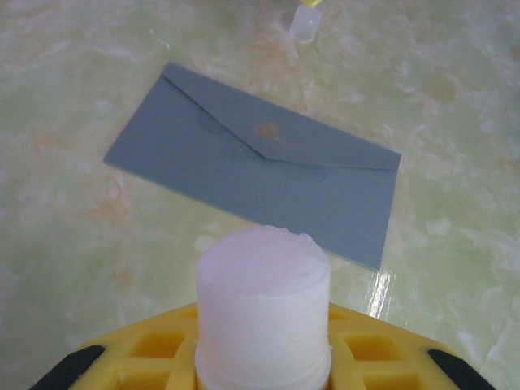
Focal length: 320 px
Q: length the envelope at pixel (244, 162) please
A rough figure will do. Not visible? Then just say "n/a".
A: about 22 cm
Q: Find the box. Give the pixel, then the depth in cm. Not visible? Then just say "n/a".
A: n/a
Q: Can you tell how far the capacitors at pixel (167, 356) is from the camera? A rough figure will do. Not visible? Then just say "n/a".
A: n/a
